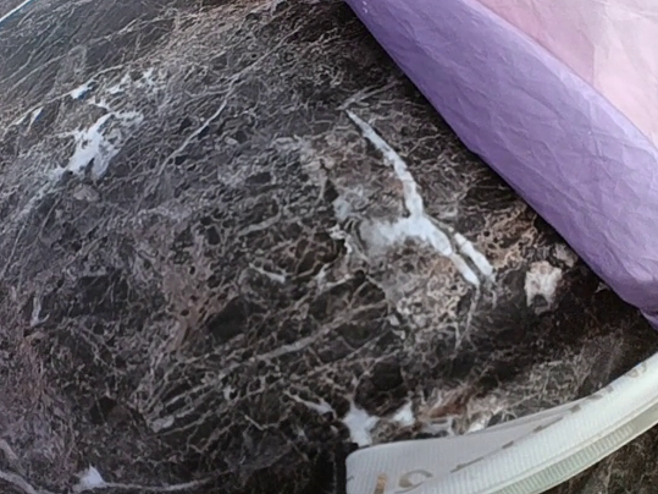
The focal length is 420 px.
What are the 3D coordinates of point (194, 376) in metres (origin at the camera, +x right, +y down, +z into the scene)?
(-0.036, 0.035, 0.106)

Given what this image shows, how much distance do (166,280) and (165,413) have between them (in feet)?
0.125

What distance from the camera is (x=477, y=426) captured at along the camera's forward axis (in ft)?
0.326

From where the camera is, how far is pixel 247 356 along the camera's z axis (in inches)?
4.24

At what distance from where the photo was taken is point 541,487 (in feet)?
0.295

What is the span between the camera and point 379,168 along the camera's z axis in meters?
0.128

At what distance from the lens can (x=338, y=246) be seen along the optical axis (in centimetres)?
11.9

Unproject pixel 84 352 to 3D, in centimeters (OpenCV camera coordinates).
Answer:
(-7.3, 3.2, 10.8)

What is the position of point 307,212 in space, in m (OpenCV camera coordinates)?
(-0.006, -0.010, 0.123)

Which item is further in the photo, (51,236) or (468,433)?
(51,236)

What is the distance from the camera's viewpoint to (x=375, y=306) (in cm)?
11.2

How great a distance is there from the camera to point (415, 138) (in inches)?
5.20

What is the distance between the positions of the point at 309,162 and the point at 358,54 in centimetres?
5.2

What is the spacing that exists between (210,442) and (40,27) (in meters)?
0.220

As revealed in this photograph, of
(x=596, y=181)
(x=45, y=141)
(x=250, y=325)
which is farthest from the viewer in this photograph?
(x=45, y=141)

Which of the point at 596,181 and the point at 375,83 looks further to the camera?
the point at 375,83

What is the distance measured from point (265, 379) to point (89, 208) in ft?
0.269

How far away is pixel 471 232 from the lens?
0.392 feet

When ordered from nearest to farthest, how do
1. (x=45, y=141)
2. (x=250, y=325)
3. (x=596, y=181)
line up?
1. (x=596, y=181)
2. (x=250, y=325)
3. (x=45, y=141)

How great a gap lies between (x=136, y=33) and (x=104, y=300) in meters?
0.121

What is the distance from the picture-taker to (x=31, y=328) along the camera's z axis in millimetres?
110

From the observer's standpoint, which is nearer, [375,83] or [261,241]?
[261,241]

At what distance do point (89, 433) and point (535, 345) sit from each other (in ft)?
0.426
